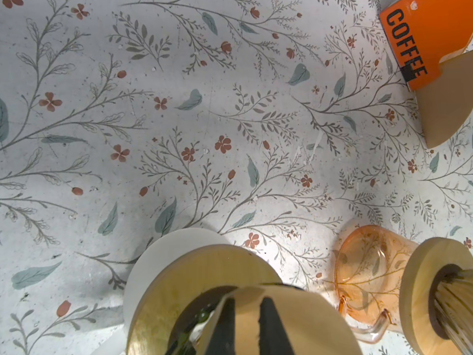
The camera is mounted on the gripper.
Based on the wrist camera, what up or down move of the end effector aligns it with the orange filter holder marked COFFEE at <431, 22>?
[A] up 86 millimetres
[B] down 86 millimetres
[A] up 86 millimetres

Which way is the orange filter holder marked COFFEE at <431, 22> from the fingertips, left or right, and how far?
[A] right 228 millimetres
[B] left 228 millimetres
[A] right 228 millimetres

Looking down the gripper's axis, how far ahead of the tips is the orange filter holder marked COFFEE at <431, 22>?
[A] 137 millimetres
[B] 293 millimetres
[B] 293 millimetres

